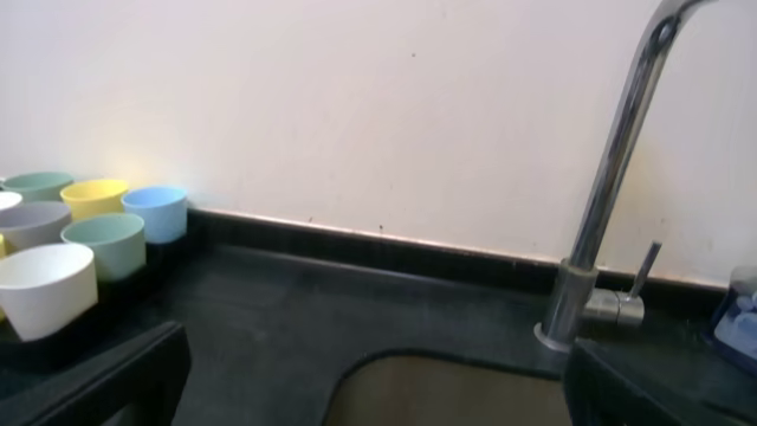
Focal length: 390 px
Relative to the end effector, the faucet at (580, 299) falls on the right.
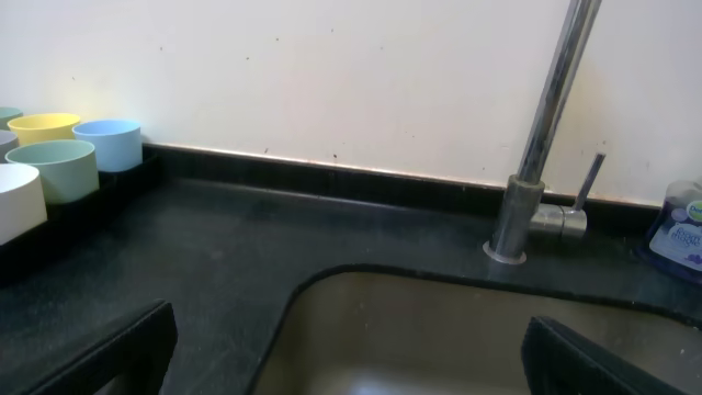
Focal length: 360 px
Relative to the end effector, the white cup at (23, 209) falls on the left.
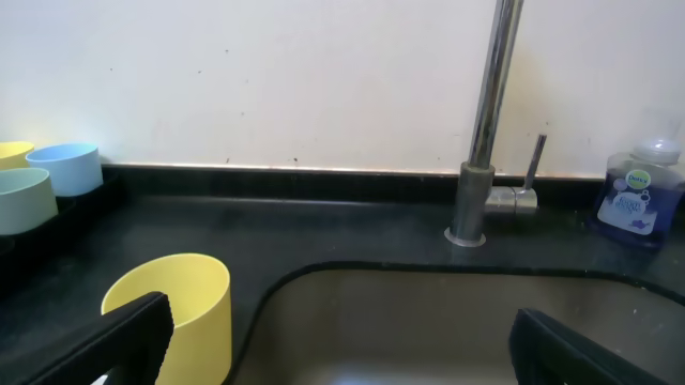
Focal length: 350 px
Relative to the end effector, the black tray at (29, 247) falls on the left.
